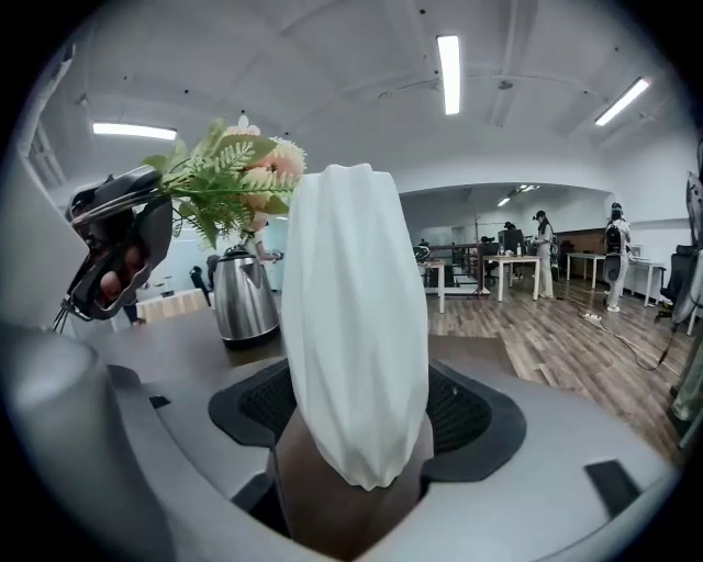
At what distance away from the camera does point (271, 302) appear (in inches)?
13.69

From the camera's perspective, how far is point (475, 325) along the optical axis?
5.242 feet

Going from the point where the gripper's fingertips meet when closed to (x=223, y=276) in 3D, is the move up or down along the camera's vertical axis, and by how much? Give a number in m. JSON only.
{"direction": "up", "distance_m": 0.062}

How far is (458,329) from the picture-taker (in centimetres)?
157.2

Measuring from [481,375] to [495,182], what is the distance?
11.607 ft

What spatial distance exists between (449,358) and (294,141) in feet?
13.449

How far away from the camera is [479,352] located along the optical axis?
0.737 ft

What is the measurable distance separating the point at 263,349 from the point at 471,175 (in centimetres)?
364.2

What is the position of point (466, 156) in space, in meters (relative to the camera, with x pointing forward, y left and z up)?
(2.308, -1.955, 2.269)

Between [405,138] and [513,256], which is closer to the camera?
[513,256]

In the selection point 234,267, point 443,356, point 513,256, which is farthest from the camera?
point 513,256

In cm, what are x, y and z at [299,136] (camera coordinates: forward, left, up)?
(257.6, 117.8, 284.0)

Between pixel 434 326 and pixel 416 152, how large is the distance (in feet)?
10.220

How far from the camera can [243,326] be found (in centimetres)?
29.4

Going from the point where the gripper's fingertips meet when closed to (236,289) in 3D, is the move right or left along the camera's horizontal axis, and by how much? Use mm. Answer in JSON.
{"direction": "left", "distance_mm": 242}

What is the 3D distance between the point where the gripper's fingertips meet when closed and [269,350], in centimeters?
26.9

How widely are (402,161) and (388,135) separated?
2.037 ft

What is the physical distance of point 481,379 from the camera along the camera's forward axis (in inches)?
6.68

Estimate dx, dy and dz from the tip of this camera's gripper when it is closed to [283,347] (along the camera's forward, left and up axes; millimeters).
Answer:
(200, 144, -82)

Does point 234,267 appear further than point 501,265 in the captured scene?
No

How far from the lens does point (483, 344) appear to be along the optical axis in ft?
0.801

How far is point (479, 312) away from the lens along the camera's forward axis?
6.294ft

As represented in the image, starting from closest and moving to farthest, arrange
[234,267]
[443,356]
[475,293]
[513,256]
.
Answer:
1. [443,356]
2. [234,267]
3. [513,256]
4. [475,293]

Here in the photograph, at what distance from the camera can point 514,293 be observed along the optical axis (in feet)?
7.648

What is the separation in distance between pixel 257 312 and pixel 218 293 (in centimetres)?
9.7

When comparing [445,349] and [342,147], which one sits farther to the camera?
[342,147]

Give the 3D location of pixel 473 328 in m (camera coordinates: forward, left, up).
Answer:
(1.538, -1.224, -0.516)
